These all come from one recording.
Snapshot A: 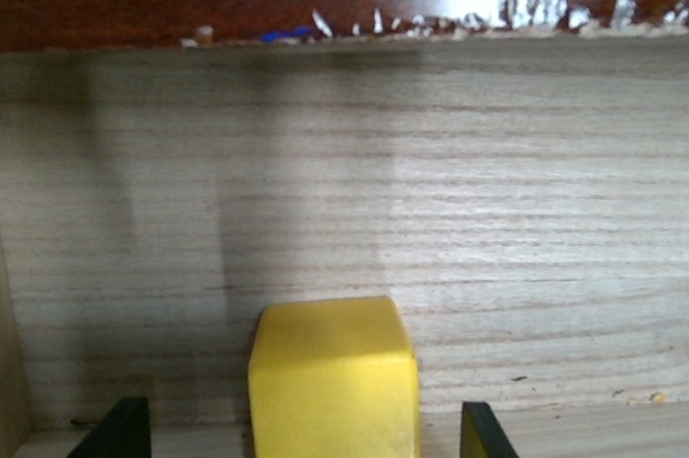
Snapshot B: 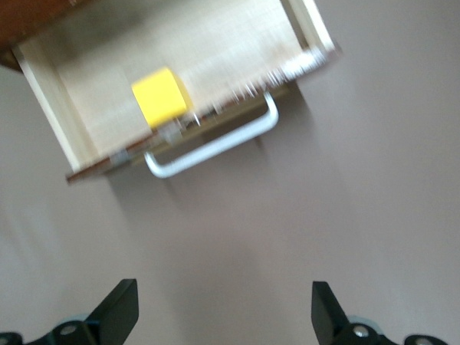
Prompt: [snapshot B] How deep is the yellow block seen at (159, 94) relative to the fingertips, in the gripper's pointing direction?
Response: 18 cm

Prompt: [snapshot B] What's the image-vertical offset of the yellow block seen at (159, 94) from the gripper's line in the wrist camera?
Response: 13 cm up

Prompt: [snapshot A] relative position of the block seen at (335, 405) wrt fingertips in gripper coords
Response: 1 cm to the right, 1 cm up, 1 cm back

